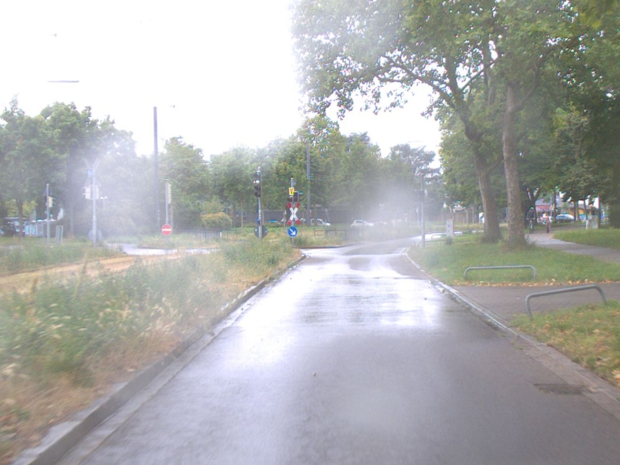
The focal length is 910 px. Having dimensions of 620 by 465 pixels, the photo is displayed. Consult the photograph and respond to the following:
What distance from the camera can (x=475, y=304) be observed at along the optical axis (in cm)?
1680

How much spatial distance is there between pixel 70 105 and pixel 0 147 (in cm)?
1601

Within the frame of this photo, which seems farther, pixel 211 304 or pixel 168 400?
pixel 211 304

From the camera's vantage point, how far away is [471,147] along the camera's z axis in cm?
4017

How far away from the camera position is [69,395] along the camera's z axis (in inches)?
277

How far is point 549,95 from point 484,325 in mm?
23692

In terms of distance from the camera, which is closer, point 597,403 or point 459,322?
point 597,403

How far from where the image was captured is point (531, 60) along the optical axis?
2697 cm

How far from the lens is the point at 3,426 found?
5.59 m

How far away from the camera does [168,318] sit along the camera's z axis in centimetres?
1090

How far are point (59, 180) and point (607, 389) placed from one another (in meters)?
59.8

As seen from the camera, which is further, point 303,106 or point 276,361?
point 303,106

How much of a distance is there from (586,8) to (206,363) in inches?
301

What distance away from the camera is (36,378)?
7.43m

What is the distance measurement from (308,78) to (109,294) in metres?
25.7

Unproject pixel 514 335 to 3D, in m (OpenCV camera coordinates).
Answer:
(2.83, 1.36, 12.41)

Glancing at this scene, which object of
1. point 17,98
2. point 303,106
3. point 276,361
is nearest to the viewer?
point 276,361

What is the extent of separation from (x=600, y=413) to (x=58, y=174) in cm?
6077

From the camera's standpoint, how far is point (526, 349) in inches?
432

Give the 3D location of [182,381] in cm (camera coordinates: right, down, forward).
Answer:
(-121, 135, 874)

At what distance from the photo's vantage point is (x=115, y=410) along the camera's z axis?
7434 mm

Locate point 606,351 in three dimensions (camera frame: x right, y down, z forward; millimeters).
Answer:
(3385, 1300, 10175)

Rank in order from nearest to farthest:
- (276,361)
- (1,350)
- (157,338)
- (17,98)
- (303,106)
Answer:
(1,350), (157,338), (276,361), (303,106), (17,98)
